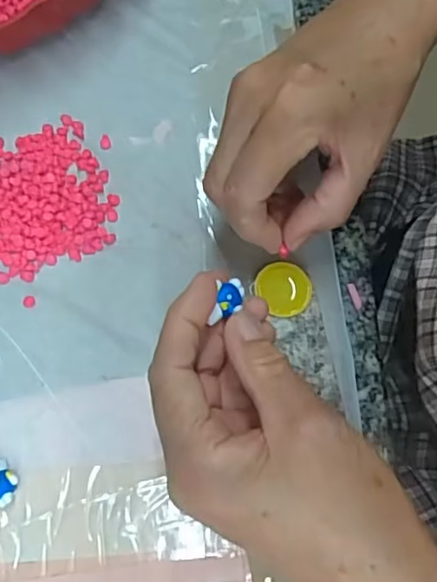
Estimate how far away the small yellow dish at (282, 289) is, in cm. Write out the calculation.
Edge pixels: (253, 289), (312, 289)
True size ≈ 3.1 cm
Apparent size = 312 − 253 = 59 px
Focal length ≈ 570 px
Depth = focal length × true size ÷ apparent size = 570 × 3.1 ÷ 59 = 29.9 cm
